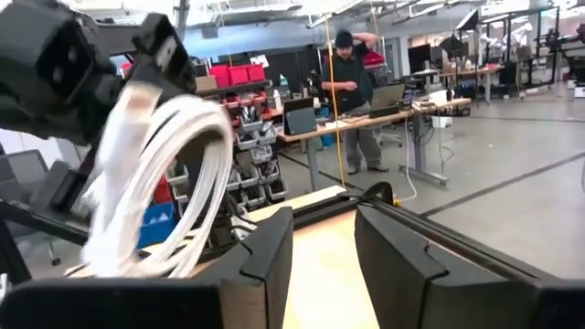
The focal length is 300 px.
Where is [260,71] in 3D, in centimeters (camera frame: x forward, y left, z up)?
(229.1, 25.8, 73.3)

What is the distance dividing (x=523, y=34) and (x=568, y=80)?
3.401ft

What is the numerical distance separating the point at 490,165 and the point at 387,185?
2.994 metres

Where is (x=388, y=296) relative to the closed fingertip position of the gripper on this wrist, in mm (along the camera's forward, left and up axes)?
(-33, -14, -16)

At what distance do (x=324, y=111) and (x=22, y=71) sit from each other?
2828 mm

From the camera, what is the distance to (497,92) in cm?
524.1

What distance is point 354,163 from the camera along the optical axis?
353.4cm

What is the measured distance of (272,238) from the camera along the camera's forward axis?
7.6 centimetres

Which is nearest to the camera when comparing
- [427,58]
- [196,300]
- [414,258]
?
[196,300]

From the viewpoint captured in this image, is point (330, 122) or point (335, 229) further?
point (330, 122)

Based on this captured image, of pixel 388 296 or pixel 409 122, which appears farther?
pixel 409 122

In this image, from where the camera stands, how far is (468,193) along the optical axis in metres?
2.635

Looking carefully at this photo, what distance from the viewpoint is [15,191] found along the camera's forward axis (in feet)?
8.239

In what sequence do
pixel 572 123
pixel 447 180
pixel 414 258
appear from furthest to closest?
pixel 572 123, pixel 447 180, pixel 414 258

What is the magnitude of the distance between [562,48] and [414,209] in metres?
4.581

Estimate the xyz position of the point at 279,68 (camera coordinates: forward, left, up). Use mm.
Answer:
(4734, 239, 1575)

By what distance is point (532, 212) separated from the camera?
218.6 cm

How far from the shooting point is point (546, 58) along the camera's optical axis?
15.915ft

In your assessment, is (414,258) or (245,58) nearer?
(414,258)

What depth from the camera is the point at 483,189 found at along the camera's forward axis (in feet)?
8.741

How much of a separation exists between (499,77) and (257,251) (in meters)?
6.472

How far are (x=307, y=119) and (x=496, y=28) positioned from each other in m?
4.657

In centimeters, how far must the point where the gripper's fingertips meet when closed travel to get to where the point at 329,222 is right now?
62.3

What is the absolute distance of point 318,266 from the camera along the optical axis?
557 mm

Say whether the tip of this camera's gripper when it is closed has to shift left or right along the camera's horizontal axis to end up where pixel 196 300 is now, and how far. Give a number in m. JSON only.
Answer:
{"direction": "left", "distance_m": 0.022}

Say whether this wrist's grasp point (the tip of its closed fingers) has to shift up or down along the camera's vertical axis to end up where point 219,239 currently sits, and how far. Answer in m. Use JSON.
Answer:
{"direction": "down", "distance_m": 0.144}

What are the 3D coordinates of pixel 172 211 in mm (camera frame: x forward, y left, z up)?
(2264, 940, -353)
